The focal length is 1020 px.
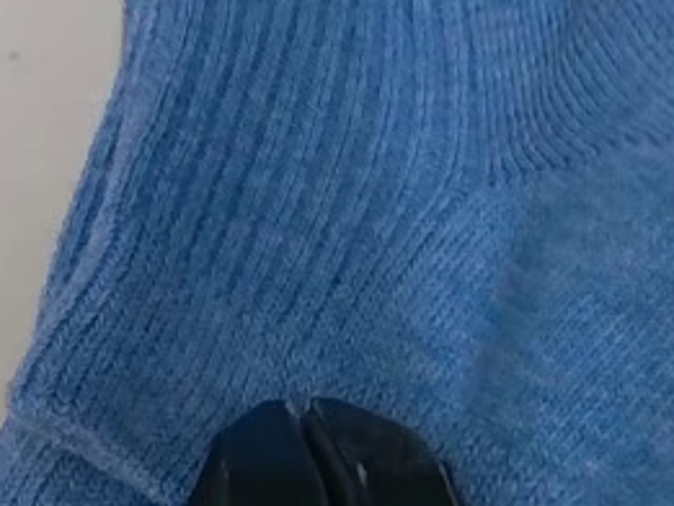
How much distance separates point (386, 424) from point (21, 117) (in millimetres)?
71

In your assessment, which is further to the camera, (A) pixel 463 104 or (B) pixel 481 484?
(A) pixel 463 104

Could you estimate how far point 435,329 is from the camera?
101mm

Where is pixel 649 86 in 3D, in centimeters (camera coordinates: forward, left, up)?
(11.2, -3.2, 1.7)

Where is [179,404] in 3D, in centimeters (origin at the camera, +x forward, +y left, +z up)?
(9.4, 1.5, -1.4)

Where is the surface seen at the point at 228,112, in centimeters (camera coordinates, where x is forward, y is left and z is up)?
(10.5, 1.1, 1.4)

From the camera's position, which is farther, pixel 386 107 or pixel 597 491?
pixel 386 107

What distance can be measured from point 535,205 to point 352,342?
0.080 ft

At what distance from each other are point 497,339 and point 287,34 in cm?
3.9

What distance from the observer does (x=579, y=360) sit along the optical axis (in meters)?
0.094

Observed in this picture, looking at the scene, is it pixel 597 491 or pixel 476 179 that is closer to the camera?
pixel 597 491

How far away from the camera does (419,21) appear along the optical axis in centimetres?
11.7

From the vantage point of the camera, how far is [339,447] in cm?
8.4

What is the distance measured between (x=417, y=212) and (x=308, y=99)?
16mm

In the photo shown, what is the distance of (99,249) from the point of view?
0.096 m

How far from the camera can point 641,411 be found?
0.089 metres

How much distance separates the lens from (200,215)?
100 millimetres

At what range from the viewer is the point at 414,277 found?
0.104 m

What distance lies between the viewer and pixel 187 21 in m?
0.107
